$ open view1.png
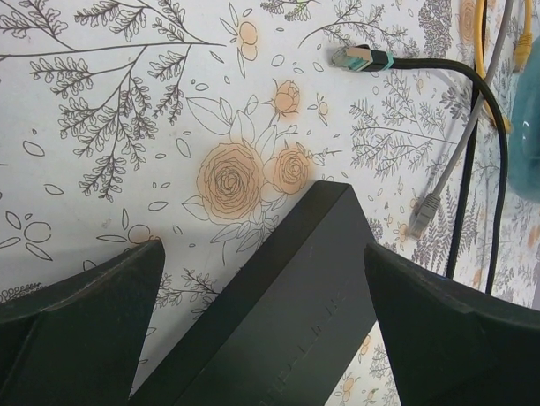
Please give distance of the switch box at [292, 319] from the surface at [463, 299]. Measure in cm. about 10.2 cm
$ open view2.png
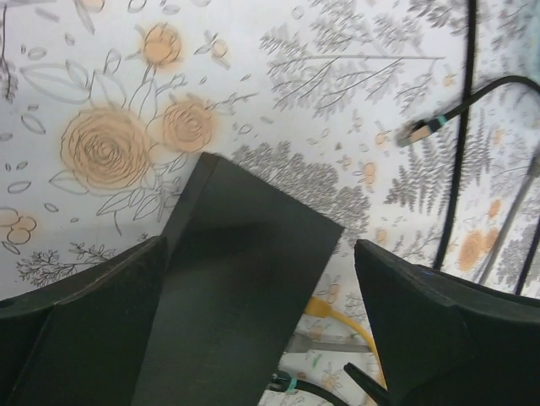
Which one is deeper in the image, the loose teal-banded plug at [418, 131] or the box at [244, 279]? the loose teal-banded plug
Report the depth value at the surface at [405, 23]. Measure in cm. about 23.5 cm
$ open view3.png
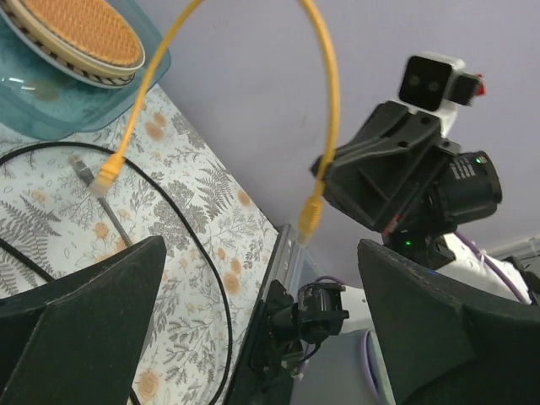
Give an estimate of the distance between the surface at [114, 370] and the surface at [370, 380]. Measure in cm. about 83.9 cm
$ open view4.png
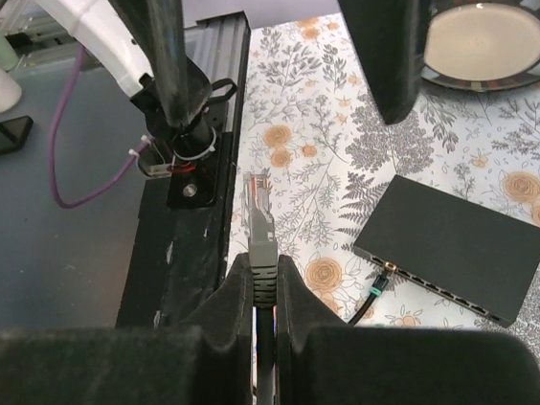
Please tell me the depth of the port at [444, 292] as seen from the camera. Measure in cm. about 35.9 cm
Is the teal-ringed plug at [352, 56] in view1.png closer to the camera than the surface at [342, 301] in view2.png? yes
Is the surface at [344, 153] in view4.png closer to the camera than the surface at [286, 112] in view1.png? no
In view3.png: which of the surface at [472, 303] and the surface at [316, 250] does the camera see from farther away the surface at [316, 250]
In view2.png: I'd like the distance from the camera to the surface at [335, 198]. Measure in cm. about 23.7 cm
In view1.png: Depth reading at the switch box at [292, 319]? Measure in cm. about 17.3 cm
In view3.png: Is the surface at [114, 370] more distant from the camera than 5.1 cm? yes
